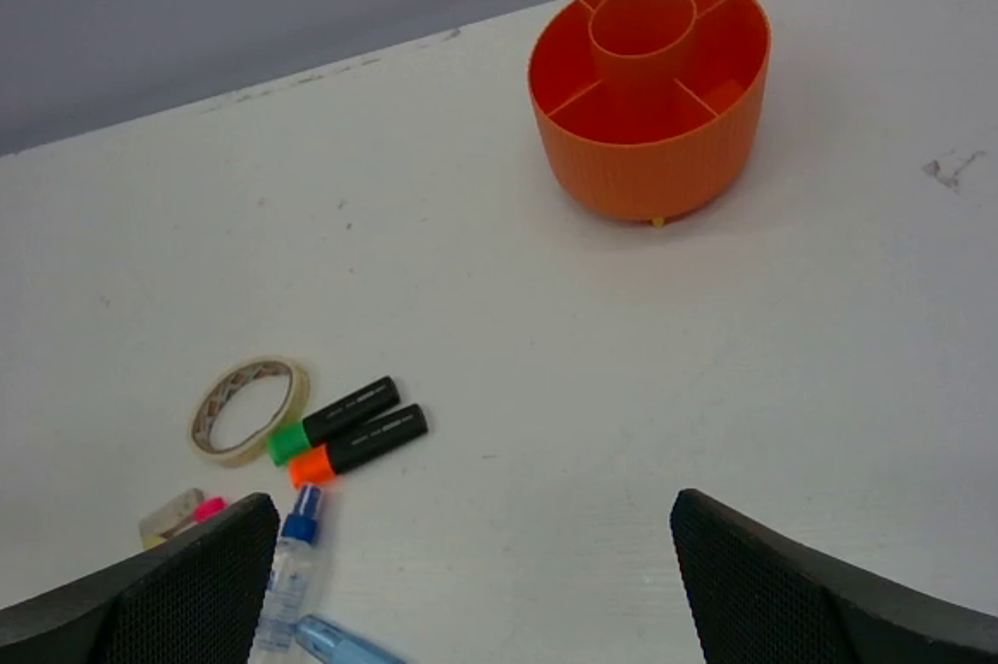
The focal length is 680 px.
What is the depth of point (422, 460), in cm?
47.3
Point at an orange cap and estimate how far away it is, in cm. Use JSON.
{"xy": [312, 467], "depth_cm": 48.1}
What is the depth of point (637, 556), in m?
0.401
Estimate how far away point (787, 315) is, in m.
0.425
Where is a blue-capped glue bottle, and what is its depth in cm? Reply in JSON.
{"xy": [272, 656], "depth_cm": 45.5}
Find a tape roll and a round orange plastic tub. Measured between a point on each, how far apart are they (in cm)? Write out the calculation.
Tape roll: at (243, 374), depth ≈ 54.6 cm
Round orange plastic tub: at (644, 73), depth ≈ 39.5 cm
Difference in the image plane ≈ 33.4 cm
Depth difference = 54.6 - 39.5 = 15.1 cm
Distance = √(difference in the image plane² + depth difference²) = √(33.4² + 15.1²) = 36.7 cm
